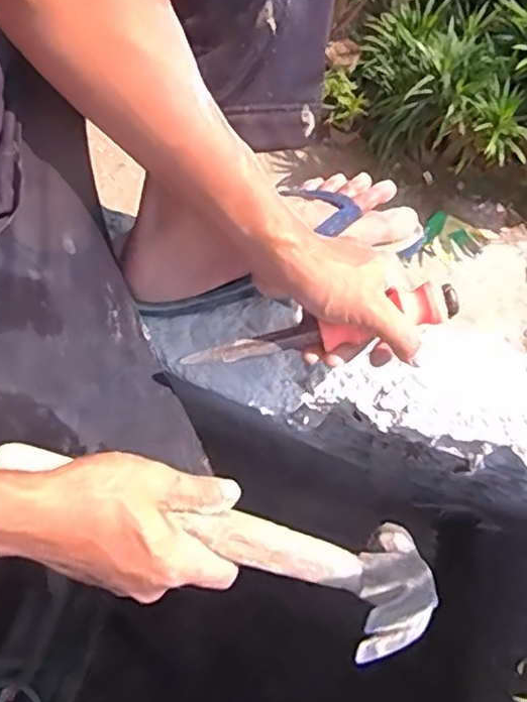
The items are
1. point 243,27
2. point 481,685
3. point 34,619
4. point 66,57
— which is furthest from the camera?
point 34,619

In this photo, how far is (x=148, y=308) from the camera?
1.761 ft

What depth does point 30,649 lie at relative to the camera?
2.228 m

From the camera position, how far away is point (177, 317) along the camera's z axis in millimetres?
555

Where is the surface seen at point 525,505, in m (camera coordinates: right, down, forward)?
(0.238, 0.139, 0.618)

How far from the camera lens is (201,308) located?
1.824ft

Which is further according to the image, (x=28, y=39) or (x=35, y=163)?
(x=35, y=163)

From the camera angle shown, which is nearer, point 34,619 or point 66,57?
point 66,57

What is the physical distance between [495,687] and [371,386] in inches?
16.40

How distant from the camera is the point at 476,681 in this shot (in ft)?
2.599

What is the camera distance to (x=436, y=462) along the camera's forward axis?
24.45 inches

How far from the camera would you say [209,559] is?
0.412m

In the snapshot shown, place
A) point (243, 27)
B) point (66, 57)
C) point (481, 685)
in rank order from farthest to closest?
1. point (481, 685)
2. point (243, 27)
3. point (66, 57)

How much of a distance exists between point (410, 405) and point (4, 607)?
86.90 inches

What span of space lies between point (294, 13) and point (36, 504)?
0.359m

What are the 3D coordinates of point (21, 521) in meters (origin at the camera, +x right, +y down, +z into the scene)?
(-0.133, 0.094, 0.357)

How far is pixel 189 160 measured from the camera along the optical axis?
39.9 cm

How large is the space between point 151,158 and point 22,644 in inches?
88.36

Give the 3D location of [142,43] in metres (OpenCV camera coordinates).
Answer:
(-0.070, -0.178, 0.358)

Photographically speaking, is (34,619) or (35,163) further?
(34,619)

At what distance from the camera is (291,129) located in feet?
1.528

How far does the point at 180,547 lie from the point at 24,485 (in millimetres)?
99

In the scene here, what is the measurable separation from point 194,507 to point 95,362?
129mm
